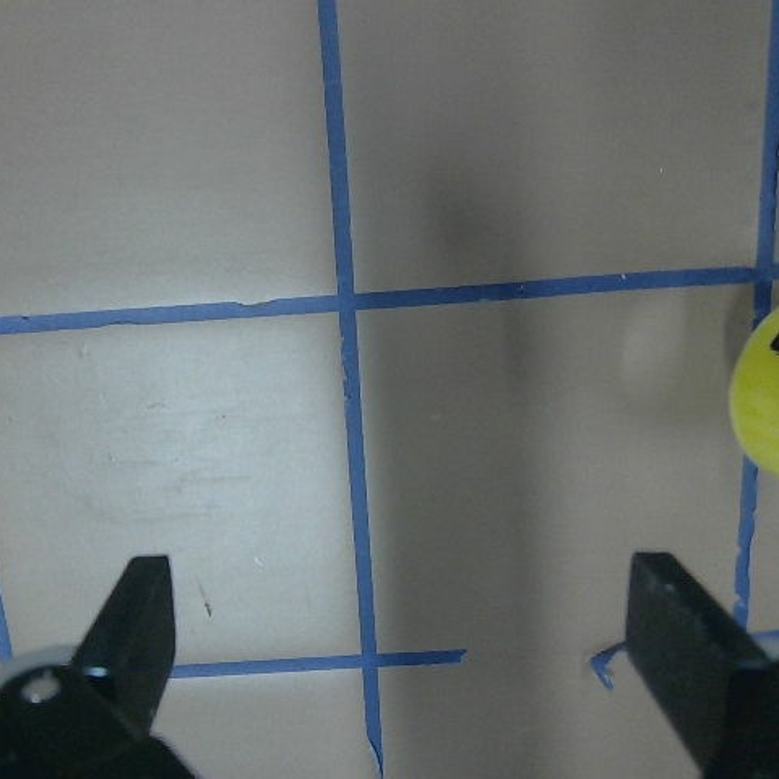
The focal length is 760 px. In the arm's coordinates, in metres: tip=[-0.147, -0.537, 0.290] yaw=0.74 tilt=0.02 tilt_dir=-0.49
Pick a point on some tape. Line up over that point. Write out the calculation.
Tape: pixel (776, 393)
Spot straight below the gripper: (371, 341)
Error right in the image ≈ 0.187 m
Error up in the image ≈ -0.012 m
Image right, in the arm's axes = (cos(yaw), sin(yaw)) = (cos(0.74), sin(0.74)) = (0.738, 0.674)
Image up, in the arm's axes = (-sin(yaw), cos(yaw)) = (-0.674, 0.738)
Move = error right * image right + error up * image up = 0.187 * (0.738, 0.674) + (-0.012) * (-0.674, 0.738) = (0.146, 0.117) m
New position = tip + move = (-0.147, -0.537) + (0.146, 0.117) = (-0.001, -0.420) m
Distance to move = sqrt(0.146^2 + 0.117^2) = 0.187 m
Lined up to begin with (within 0.02 m)? 0.187 >= 0.02, so no
